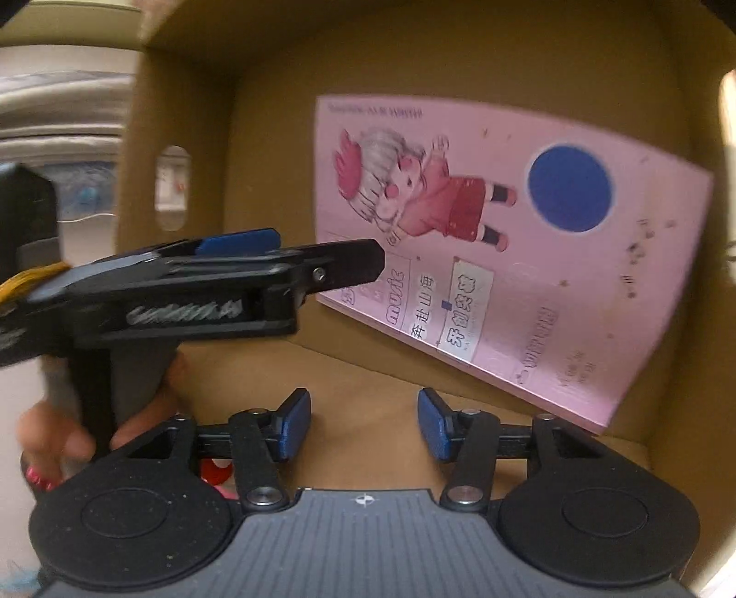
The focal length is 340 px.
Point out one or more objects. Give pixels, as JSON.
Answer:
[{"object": "notebook", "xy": [506, 239]}]

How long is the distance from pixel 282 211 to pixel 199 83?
156mm

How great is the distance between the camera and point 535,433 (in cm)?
7.9

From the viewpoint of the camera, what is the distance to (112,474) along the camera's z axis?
53 millimetres

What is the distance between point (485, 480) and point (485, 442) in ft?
0.056

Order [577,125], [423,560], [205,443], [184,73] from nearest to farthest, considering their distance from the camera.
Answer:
[423,560], [205,443], [577,125], [184,73]

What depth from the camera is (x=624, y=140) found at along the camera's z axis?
0.317 feet

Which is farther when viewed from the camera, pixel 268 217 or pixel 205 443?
pixel 268 217

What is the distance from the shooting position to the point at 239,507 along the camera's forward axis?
2.19 inches

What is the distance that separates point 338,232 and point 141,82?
22.0 centimetres

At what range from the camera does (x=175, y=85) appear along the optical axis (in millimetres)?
211

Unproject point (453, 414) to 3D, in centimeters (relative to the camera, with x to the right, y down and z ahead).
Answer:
(2.7, 3.1, 10.4)

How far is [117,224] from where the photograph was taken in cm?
21.8

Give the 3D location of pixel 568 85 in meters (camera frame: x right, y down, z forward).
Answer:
(0.086, -0.097, 0.103)

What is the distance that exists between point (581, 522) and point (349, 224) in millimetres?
178

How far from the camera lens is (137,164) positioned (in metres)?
0.218

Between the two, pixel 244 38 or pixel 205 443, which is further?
pixel 244 38

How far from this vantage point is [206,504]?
51mm
